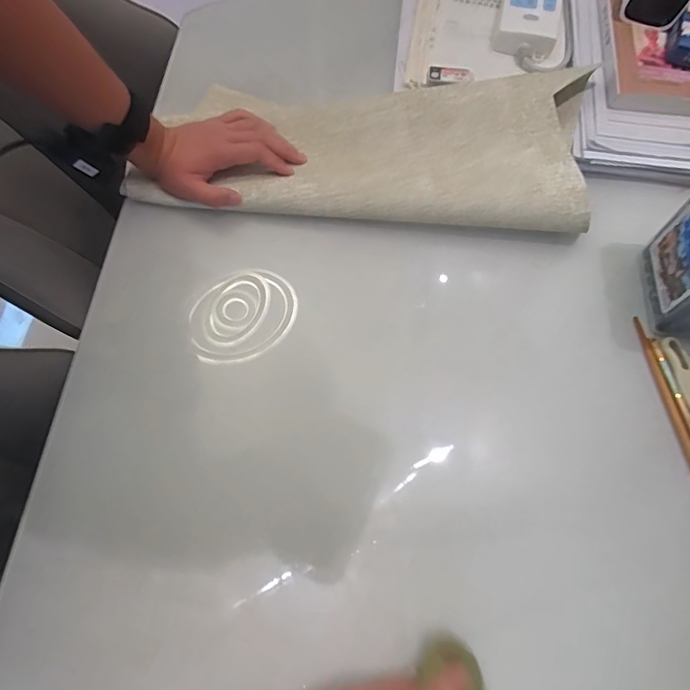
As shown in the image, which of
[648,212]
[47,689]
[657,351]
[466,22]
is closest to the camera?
[47,689]

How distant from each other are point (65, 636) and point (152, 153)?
47.3 cm

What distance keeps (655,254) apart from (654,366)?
0.114 meters

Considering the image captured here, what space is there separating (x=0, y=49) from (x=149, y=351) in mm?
299

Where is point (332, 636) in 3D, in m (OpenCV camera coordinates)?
(-0.013, 0.251, 0.405)

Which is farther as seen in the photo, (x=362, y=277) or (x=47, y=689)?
(x=362, y=277)

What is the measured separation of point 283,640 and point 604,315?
1.467ft

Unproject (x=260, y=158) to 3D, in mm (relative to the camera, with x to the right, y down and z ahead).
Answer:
(-99, -216, 519)

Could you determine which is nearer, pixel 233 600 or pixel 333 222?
pixel 233 600

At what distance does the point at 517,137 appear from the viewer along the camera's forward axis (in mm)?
521

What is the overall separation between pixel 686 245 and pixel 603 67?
27.0cm

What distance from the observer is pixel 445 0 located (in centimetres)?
65.7

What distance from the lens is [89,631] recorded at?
39.3 cm

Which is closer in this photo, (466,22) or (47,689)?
(47,689)

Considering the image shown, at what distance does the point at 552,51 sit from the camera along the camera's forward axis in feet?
1.954

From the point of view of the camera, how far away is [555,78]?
0.530 m

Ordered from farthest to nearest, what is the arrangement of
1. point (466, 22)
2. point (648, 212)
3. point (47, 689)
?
point (466, 22) > point (648, 212) > point (47, 689)

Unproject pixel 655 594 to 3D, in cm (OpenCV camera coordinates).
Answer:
(27.5, 22.1, 43.0)

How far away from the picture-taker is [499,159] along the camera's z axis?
20.01 inches

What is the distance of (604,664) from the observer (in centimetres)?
42.6

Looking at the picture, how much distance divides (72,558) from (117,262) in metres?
0.314

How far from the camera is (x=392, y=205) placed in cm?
50.3

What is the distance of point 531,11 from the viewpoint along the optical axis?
60.7cm
